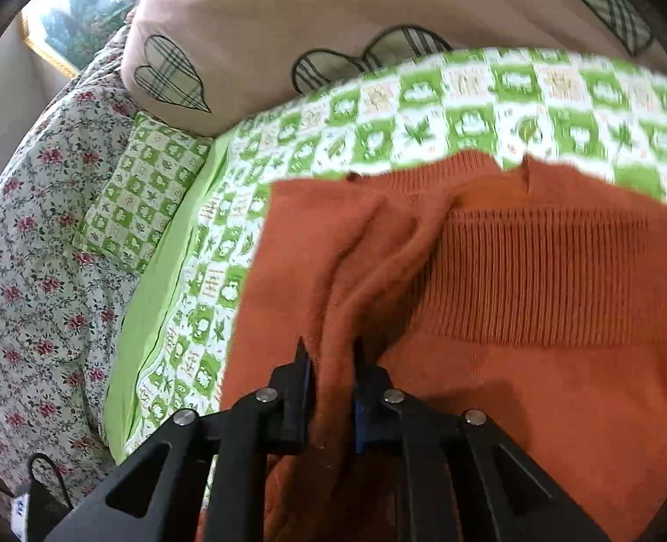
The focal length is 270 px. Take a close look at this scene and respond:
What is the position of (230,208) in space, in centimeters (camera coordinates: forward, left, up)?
(31.1, 12.7, 7.7)

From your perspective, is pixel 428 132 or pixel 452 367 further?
pixel 428 132

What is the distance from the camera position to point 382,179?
0.176 meters

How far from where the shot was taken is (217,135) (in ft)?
1.505

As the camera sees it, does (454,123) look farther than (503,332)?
Yes

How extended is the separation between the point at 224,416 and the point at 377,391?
4.9cm

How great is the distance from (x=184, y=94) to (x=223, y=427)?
499 millimetres

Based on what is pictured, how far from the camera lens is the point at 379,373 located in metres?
0.089

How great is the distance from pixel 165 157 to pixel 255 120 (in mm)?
243

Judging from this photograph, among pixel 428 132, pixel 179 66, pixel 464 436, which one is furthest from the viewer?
pixel 179 66

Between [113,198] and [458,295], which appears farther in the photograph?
[113,198]

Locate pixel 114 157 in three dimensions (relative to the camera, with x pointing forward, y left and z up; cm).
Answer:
(42.0, 49.0, 26.0)

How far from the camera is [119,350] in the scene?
1.350 ft

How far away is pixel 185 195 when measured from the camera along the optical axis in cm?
49.2

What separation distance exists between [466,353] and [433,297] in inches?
1.18

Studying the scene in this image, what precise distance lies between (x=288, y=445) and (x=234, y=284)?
214 mm

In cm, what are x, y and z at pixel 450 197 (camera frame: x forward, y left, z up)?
(12.0, -5.7, 3.6)

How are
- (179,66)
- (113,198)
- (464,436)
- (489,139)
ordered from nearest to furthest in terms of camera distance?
(464,436) < (489,139) < (179,66) < (113,198)

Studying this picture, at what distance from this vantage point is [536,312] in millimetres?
90

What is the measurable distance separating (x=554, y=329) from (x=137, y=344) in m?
0.528

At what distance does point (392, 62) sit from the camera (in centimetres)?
20.5

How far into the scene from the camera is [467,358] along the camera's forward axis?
0.105 m

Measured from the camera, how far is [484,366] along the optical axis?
3.91 inches
